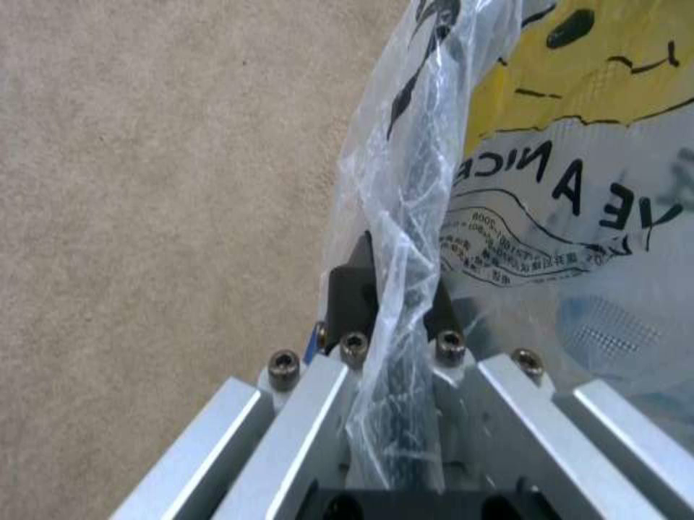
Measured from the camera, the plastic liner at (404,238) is 0.099 meters away.
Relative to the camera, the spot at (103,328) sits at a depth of 0.408 meters.
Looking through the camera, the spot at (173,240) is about 0.457 meters away.
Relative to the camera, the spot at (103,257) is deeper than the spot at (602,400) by 0.357 meters.
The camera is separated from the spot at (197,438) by 0.075 meters.
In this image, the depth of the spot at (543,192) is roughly 0.211 meters.
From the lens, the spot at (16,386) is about 0.383 meters away.
